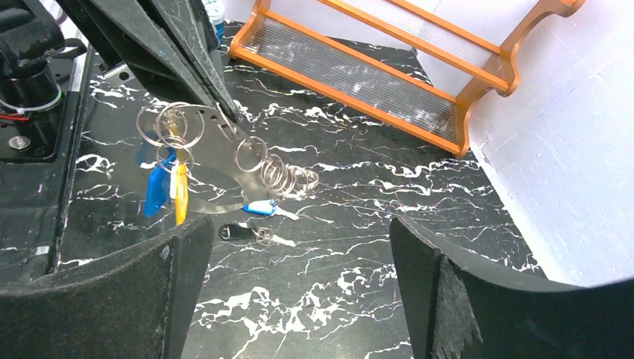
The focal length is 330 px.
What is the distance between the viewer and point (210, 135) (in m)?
0.175

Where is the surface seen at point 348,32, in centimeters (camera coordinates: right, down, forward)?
(7.5, -36.1, 77.6)

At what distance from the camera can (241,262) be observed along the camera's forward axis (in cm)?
39.8

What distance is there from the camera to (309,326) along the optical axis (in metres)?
0.382

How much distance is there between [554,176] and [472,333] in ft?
2.048

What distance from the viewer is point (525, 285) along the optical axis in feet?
0.203

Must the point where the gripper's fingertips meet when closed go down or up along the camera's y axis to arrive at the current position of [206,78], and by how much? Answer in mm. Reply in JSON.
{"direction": "up", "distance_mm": 74}

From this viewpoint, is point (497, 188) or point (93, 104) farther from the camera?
point (497, 188)

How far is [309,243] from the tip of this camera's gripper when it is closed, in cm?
30.2

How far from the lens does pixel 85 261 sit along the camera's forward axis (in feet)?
1.129

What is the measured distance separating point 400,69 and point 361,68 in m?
0.134

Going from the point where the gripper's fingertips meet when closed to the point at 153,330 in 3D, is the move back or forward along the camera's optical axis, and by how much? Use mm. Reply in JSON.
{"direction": "back", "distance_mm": 56}

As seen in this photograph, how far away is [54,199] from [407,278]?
1.374 ft

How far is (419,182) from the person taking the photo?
58.5cm

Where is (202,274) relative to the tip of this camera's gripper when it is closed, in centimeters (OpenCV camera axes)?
(-4.0, 2.1, -1.3)

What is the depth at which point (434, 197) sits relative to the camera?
0.576 metres

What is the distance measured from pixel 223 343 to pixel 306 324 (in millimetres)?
94

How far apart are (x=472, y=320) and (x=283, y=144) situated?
0.474 metres

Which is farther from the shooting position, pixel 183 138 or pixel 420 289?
pixel 183 138

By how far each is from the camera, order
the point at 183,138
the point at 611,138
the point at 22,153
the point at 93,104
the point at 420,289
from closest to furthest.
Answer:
the point at 420,289
the point at 183,138
the point at 22,153
the point at 93,104
the point at 611,138

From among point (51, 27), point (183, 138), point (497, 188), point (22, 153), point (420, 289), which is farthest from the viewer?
point (497, 188)

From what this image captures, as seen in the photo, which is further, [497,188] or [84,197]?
[497,188]

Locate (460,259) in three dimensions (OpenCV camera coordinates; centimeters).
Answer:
(4.0, 2.1, 8.9)

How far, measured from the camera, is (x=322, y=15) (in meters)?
0.730

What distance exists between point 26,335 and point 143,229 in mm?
365

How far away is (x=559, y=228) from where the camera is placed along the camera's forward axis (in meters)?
0.558

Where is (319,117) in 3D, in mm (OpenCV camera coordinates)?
(4, -119, 594)
